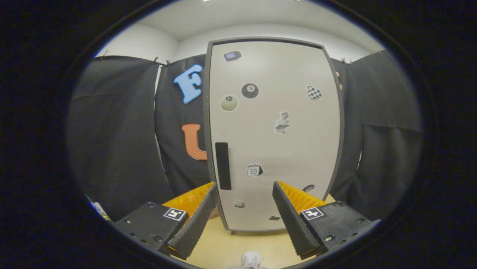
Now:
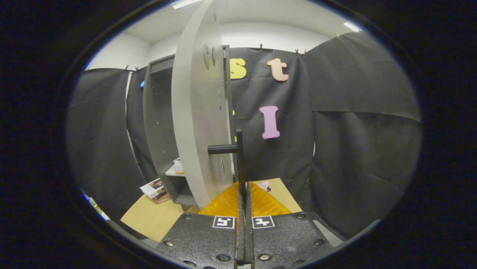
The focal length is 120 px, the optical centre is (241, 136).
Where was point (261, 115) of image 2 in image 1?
moved
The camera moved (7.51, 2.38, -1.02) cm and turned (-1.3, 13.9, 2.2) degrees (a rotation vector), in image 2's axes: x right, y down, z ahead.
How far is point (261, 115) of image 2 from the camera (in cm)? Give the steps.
In image 1: it moved, so can't triangulate
Estimated depth ~ 28.5 cm
